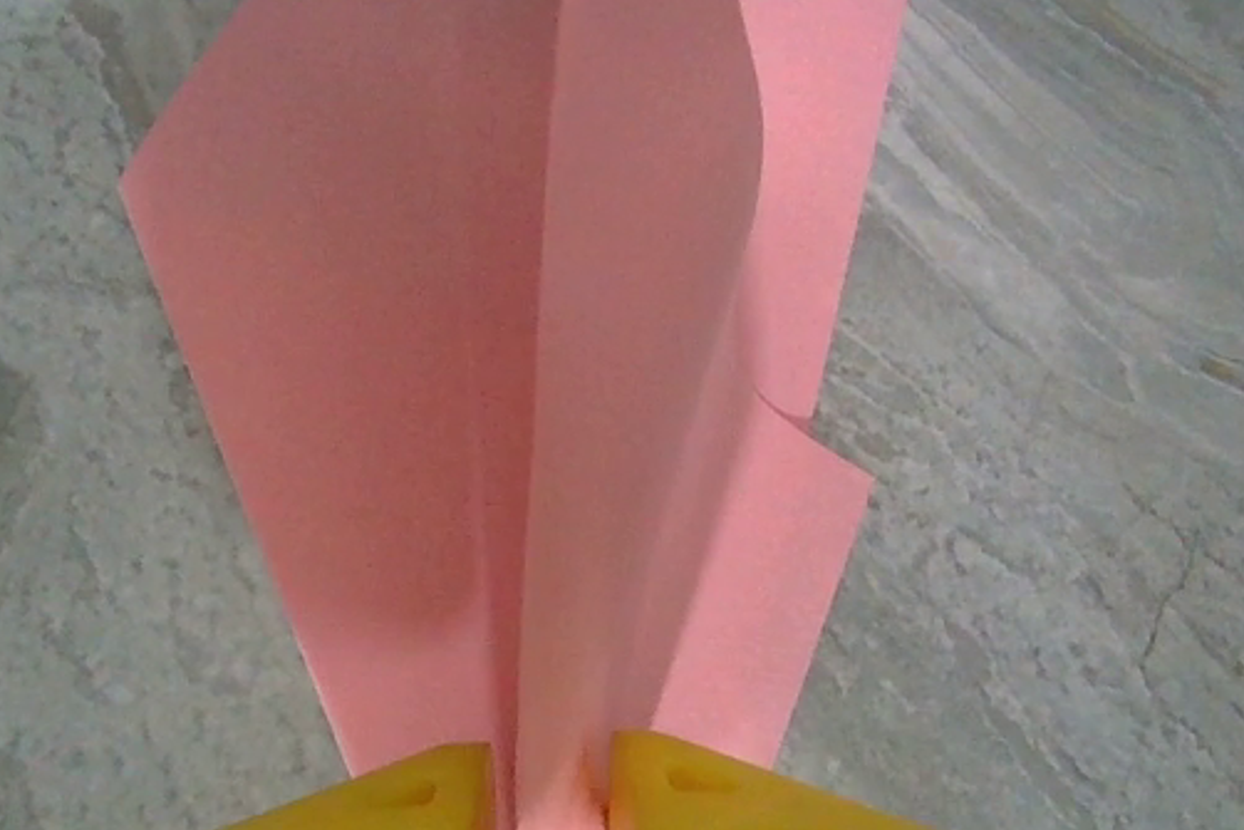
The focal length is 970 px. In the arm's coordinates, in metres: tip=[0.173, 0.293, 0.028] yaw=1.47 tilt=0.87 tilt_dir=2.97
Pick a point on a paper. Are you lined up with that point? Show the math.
Paper: pixel (494, 201)
Spot straight below the gripper: (546, 793)
Gap right in the image ~ -0.007 m
Gap up in the image ~ 0.075 m
Image right, in the arm's axes = (cos(yaw), sin(yaw)) = (cos(1.47), sin(1.47)) = (0.101, 0.995)
Image up, in the arm's axes = (-sin(yaw), cos(yaw)) = (-0.995, 0.101)
Move = gap right * image right + gap up * image up = -0.007 * (0.101, 0.995) + 0.075 * (-0.995, 0.101) = (-0.075, 0.001) m
New position = tip + move = (0.173, 0.293) + (-0.075, 0.001) = (0.098, 0.294) m
Length of the move = sqrt((-0.075)**2 + 0.001**2) = 0.075 m
Lined up (within 0.02 m)? 0.075 >= 0.02, so no
